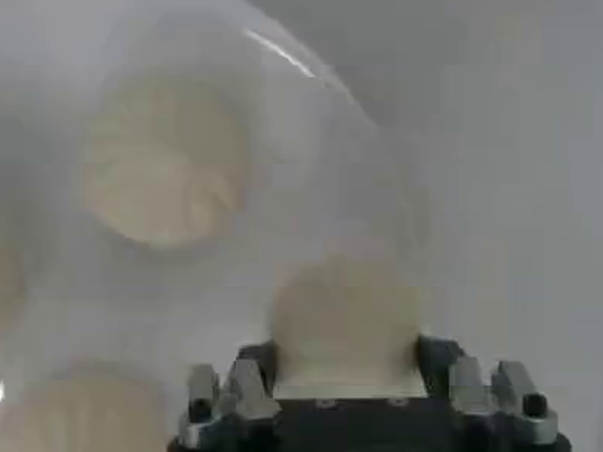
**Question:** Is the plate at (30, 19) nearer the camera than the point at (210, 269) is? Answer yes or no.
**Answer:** Yes

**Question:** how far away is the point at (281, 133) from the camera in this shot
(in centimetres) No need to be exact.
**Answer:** Approx. 27 centimetres

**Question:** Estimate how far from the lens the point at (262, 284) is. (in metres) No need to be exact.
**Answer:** Approx. 0.27 metres

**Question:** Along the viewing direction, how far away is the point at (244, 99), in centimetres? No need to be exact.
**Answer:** Approx. 26 centimetres

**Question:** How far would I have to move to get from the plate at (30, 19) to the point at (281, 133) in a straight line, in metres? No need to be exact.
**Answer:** Approx. 0.12 metres

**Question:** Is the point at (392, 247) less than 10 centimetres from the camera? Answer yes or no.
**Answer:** No

